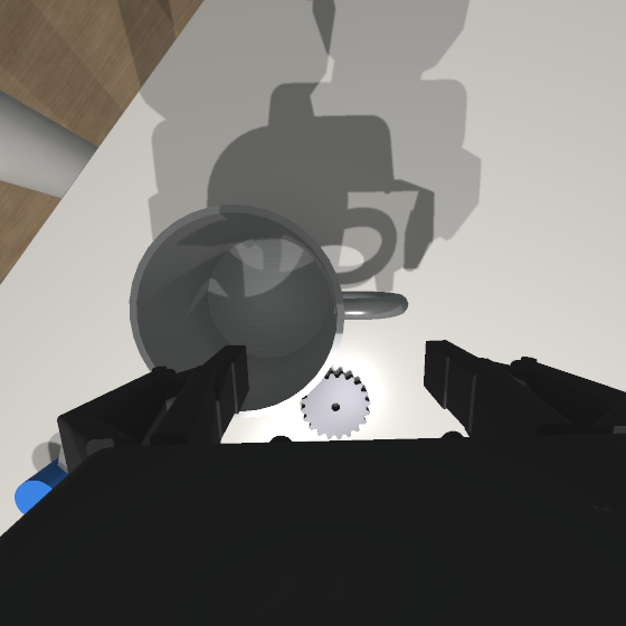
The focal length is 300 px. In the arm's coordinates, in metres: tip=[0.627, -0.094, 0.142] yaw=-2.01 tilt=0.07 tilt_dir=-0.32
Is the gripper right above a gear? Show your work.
Gear: at (341, 414)
Spot straight below the gripper: (328, 332)
Gap right in the picture ≈ 0.008 m
Gap up in the picture ≈ -0.058 m
Picture right, in the arm's axes = (cos(yaw), sin(yaw)) = (cos(-2.01), sin(-2.01)) = (-0.425, -0.905)
Picture up, in the arm's axes = (-sin(yaw), cos(yaw)) = (0.905, -0.425)
Move = gap right × picture right + gap up × picture up = 0.008 × (-0.425, -0.905) + (-0.058) × (0.905, -0.425) = (-0.056, 0.017) m
New position = tip + move = (0.627, -0.094) + (-0.056, 0.017) = (0.571, -0.077) m
Length of the move = √((-0.056)² + 0.017²) = 0.059 m
Lined up (within 0.02 m)? 0.059 ≥ 0.02, so no
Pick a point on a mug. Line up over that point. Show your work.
Mug: at (246, 302)
Spot straight below the gripper: (328, 332)
Gap right in the picture ≈ -0.057 m
Gap up in the picture ≈ 0.024 m
Picture right, in the arm's axes = (cos(yaw), sin(yaw)) = (cos(-2.01), sin(-2.01)) = (-0.425, -0.905)
Picture up, in the arm's axes = (-sin(yaw), cos(yaw)) = (0.905, -0.425)
Move = gap right × picture right + gap up × picture up = -0.057 × (-0.425, -0.905) + 0.024 × (0.905, -0.425) = (0.046, 0.041) m
New position = tip + move = (0.627, -0.094) + (0.046, 0.041) = (0.673, -0.053) m
Length of the move = √(0.046² + 0.041²) = 0.062 m
Lined up already (within 0.02 m)? 0.062 ≥ 0.02, so no
